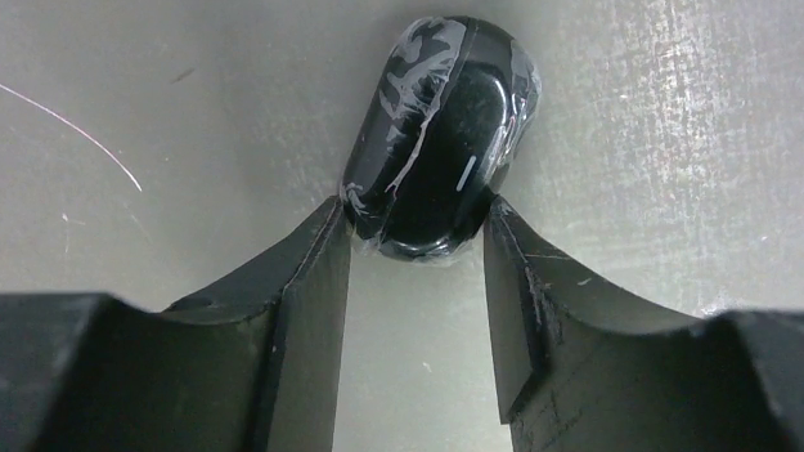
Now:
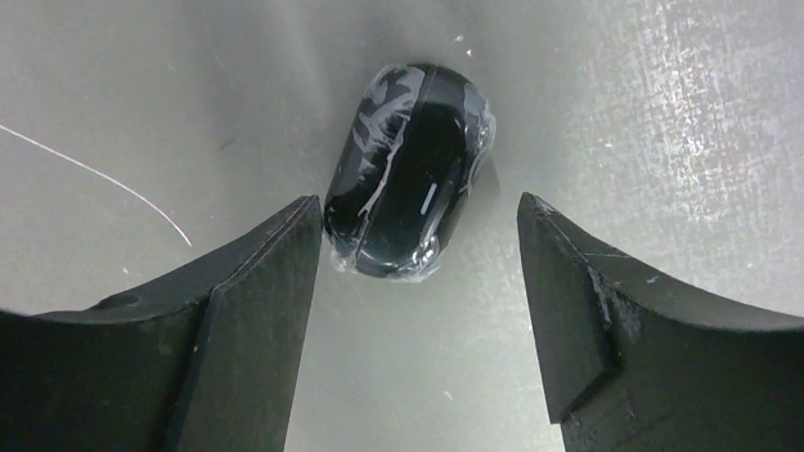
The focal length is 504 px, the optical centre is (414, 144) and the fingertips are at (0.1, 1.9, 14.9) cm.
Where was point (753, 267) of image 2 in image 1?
[767, 240]
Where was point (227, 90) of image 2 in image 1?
[185, 10]
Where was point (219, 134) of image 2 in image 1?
[174, 62]
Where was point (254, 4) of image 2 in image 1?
out of view
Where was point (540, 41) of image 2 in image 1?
out of view
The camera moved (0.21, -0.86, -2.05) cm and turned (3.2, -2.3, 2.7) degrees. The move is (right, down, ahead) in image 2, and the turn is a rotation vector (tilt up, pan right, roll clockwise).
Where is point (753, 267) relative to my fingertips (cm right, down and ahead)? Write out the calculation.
Same point in image 1: (767, 240)
Lens distortion: small
Without the rotation = (767, 240) rotated by (-3.2, 2.3, -2.7) degrees = (807, 255)
Shift in x = 807 - 753 = 54 px
Pixels from centre = 807 - 414 = 393 px
Depth = (focal length * move right - pixels from centre * move ahead) / shift = (504 * 0.21 - 393 * (-2.05)) / 54 = (105.84 - (-805.65)) / 54 = 911.49 / 54 = 16.9 cm
Right of the camera ≈ 11.5 cm
Down from the camera ≈ 4.2 cm
From the fingertips = (right, down, depth) - fingertips = (11.5, 4.2, 16.9) - (0.1, 1.9, 14.9) = (11.4, 2.3, 2.0) cm
Is that point where the fingertips would close? no
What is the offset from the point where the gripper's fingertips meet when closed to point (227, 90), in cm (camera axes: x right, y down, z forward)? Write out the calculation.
Same point in image 1: (185, 10)
Lens distortion: small
Without the rotation = (185, 10) rotated by (-3.2, 2.3, -2.7) degrees = (206, 52)
Shift in y = 52 - 90 = -38 px
Pixels from centre = 52 - 144 = -92 px
Depth = (focal length * move down - pixels from centre * move ahead) / shift = (504 * (-0.86) - (-92) * (-2.05)) / (-38) = (-433.44 - 188.6) / (-38) = -622.04 / (-38) = 16.4 cm
Right of the camera = (x - centre x) * depth / focal length = (227 - 414) * 16.4 / 504 = -6.1 cm
Down from the camera = (y - centre y) * depth / focal length = (90 - 144) * 16.4 / 504 = -1.8 cm
From the fingertips = (right, down, depth) - fingertips = (-6.1, -1.8, 16.4) - (0.1, 1.9, 14.9) = (-6.2, -3.7, 1.5) cm
Is that point where the fingertips would close? no
